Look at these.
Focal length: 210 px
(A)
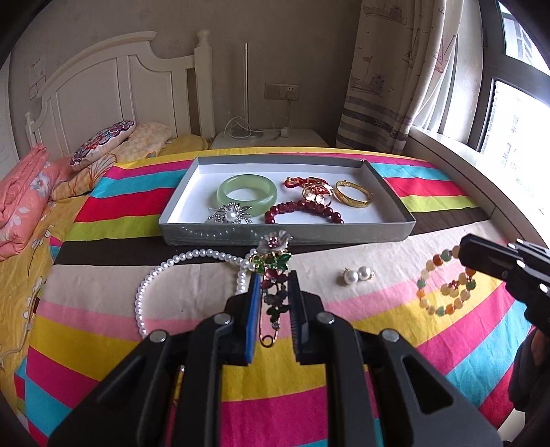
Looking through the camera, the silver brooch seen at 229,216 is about 22.3 centimetres away.
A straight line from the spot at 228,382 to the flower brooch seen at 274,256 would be 10.0 centimetres long.
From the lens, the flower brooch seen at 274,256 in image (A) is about 13.1 centimetres away.
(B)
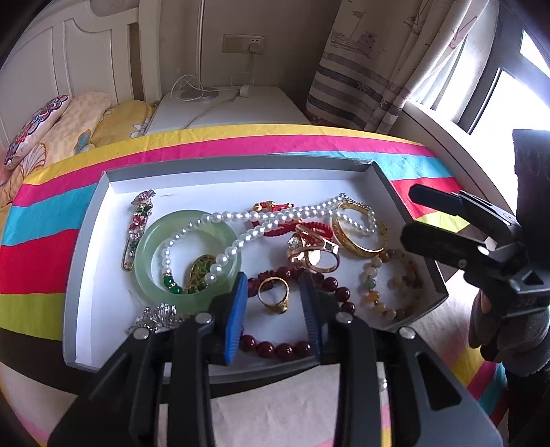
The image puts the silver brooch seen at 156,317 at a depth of 10.3 centimetres.
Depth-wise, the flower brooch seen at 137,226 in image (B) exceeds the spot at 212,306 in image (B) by 5.6 centimetres.
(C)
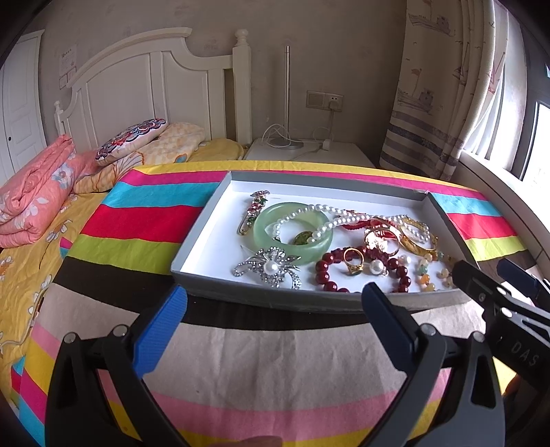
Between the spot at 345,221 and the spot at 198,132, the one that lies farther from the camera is the spot at 198,132.
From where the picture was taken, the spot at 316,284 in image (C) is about 16.9 centimetres away.
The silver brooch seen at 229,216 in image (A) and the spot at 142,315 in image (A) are 13.6 centimetres apart.
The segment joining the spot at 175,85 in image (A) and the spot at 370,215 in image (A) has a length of 104.5 centimetres.
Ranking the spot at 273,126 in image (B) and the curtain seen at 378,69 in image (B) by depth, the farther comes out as the curtain seen at 378,69 in image (B).
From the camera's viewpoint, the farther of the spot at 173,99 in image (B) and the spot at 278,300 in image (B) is the spot at 173,99 in image (B).
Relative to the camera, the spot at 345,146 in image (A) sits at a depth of 80.8 centimetres.
